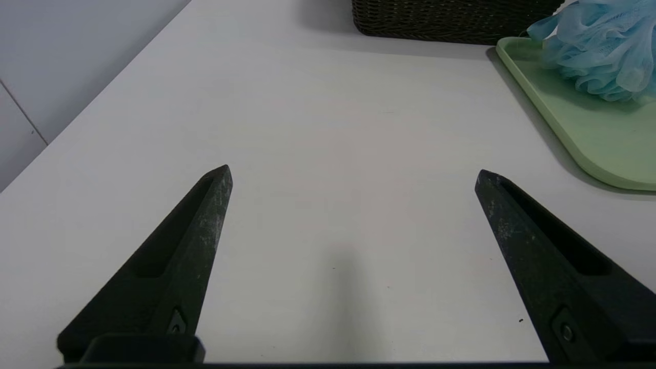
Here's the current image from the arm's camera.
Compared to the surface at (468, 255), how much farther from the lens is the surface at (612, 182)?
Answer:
4.4 centimetres
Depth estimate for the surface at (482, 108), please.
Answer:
32.7 centimetres
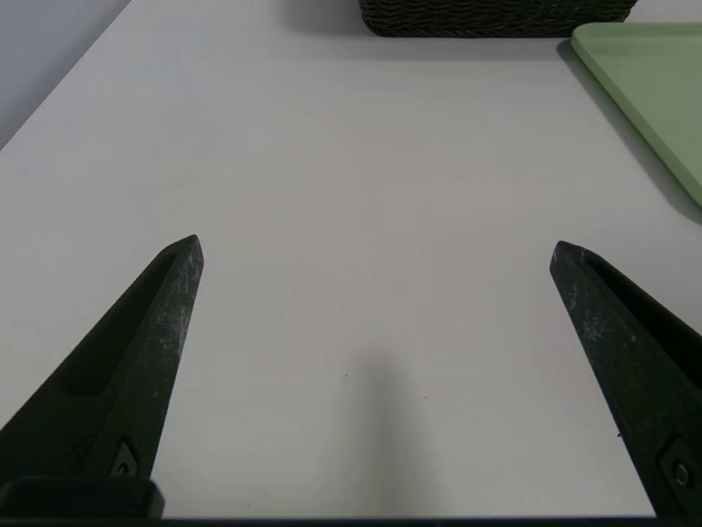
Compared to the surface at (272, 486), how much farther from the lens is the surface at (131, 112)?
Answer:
17.6 centimetres
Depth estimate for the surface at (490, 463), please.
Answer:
17.0 centimetres
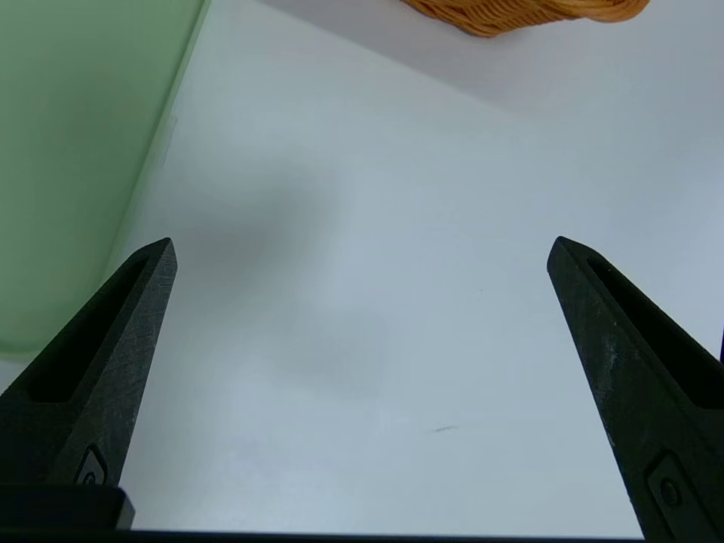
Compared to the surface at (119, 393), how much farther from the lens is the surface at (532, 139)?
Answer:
24.7 centimetres
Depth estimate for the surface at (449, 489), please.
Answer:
27.9 centimetres
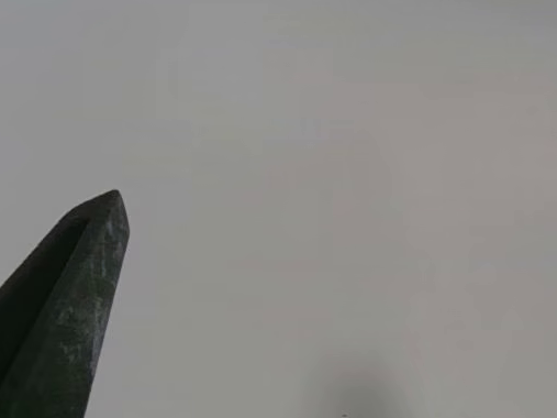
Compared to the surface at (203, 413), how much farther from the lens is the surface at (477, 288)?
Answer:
3.2 centimetres
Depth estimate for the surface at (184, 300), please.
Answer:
22.2 centimetres
